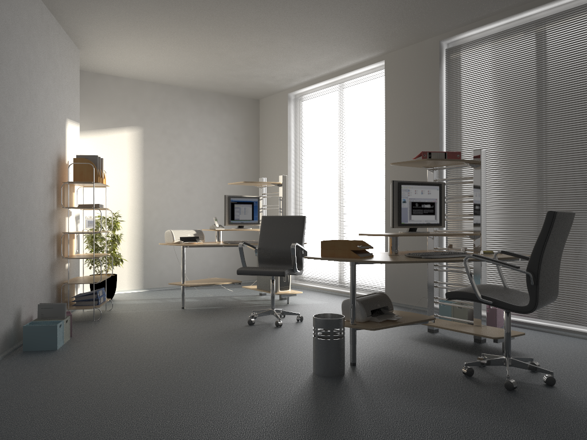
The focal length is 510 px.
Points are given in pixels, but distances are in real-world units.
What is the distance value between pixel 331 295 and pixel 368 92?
2676 mm

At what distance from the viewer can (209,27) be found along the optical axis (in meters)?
5.24

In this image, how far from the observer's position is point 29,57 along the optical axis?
4295mm

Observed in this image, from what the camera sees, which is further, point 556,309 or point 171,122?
point 171,122

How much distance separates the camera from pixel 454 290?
3.24 m

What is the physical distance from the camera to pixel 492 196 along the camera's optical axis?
16.5ft

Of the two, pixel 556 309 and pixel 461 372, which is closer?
pixel 461 372

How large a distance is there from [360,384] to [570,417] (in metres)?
1.12

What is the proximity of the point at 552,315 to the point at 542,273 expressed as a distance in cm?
193

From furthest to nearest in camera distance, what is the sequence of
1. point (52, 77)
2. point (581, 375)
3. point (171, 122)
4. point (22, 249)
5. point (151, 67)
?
point (171, 122) > point (151, 67) > point (52, 77) > point (22, 249) > point (581, 375)

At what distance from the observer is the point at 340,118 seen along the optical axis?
6893mm

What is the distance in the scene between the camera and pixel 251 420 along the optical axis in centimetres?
252

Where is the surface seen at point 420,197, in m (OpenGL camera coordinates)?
(1.02, 0.18, -4.08)

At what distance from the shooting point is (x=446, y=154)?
4.07 meters

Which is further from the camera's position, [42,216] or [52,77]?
[52,77]

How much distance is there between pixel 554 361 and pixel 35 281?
4.20 metres

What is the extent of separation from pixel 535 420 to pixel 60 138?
15.8ft

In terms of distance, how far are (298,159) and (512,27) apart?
3.65 m

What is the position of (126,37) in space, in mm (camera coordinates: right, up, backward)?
(-1818, 1987, -5531)

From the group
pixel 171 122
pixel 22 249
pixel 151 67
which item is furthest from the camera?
pixel 171 122

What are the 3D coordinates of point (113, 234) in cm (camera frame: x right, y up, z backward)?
(-231, -19, -652)

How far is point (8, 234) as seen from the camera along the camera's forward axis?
151 inches

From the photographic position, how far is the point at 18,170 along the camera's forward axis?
4.03 metres
